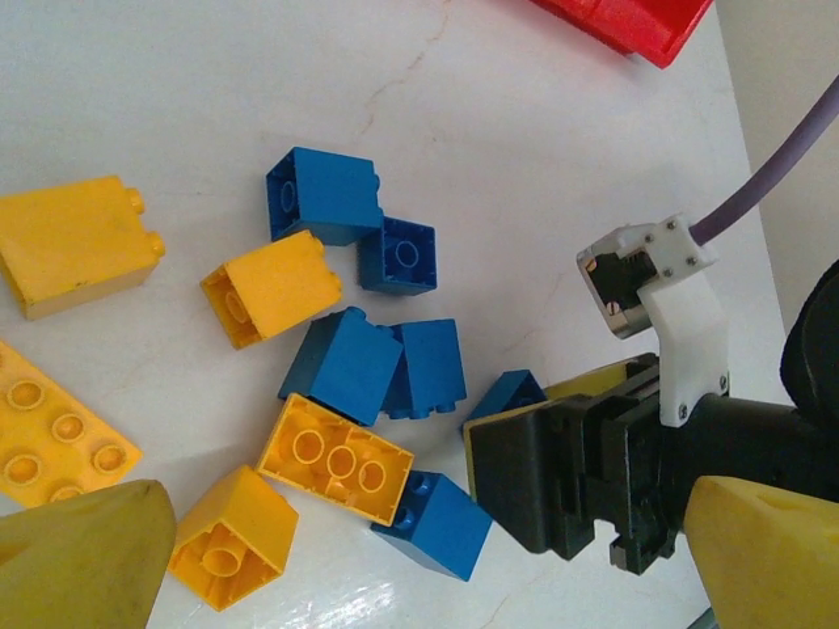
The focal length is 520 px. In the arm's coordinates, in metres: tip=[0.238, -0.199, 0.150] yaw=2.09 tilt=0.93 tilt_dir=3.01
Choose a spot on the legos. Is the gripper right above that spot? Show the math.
Legos: at (354, 368)
Going straight down, the gripper lands at: (206, 475)
Offset right in the picture ~ 0.045 m
Offset up in the picture ~ 0.040 m
Picture right, in the arm's axes = (cos(yaw), sin(yaw)) = (cos(2.09), sin(2.09)) = (-0.496, 0.868)
Picture up, in the arm's axes = (-sin(yaw), cos(yaw)) = (-0.868, -0.496)
Move = offset right * picture right + offset up * picture up = 0.045 * (-0.496, 0.868) + 0.040 * (-0.868, -0.496) = (-0.057, 0.019) m
Target = tip + move = (0.238, -0.199) + (-0.057, 0.019) = (0.181, -0.180) m
Length of the move = sqrt((-0.057)**2 + 0.019**2) = 0.060 m
Lined up (within 0.02 m)? 0.060 >= 0.02, so no
